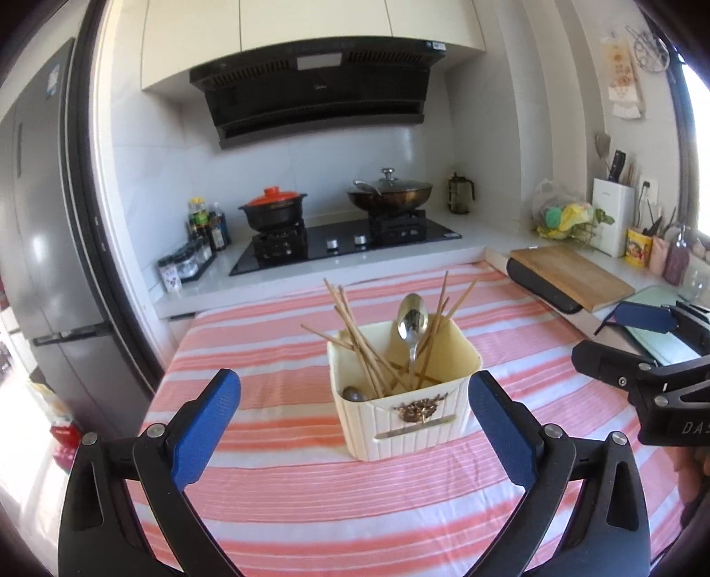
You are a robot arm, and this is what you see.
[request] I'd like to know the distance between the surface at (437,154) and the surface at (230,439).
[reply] 52.9 inches
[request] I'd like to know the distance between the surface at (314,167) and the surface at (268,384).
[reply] 38.9 inches
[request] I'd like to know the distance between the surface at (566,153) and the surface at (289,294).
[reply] 42.1 inches
